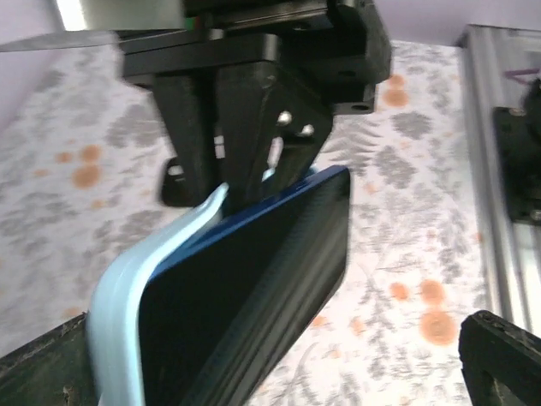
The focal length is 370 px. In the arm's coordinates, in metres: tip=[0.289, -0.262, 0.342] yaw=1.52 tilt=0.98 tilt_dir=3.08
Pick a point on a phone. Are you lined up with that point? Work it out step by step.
Phone: at (208, 299)
Where the gripper would land if lowered straight down: (281, 402)
Error right in the image ≈ -0.022 m
Error up in the image ≈ 0.011 m
Image right, in the arm's axes = (cos(yaw), sin(yaw)) = (cos(1.52), sin(1.52)) = (0.051, 0.999)
Image up, in the arm's axes = (-sin(yaw), cos(yaw)) = (-0.999, 0.051)
Move = error right · image right + error up · image up = -0.022 · (0.051, 0.999) + 0.011 · (-0.999, 0.051) = (-0.012, -0.021) m
New position = tip + move = (0.289, -0.262) + (-0.012, -0.021) = (0.277, -0.283) m
Distance to move = √((-0.012)² + (-0.021)²) = 0.024 m
Lined up (within 0.02 m)? 0.024 ≥ 0.02, so no
